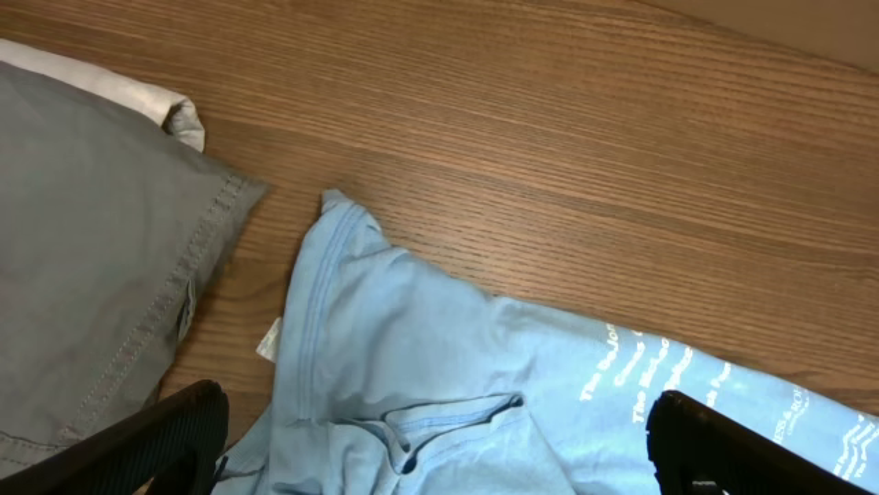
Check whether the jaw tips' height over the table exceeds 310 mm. nope
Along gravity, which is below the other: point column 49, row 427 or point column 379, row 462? point column 379, row 462
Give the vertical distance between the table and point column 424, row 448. 19 mm
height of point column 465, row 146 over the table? 0 mm
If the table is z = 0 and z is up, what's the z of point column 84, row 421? 60 mm
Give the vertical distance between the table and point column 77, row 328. 67 mm
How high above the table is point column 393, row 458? 20 mm
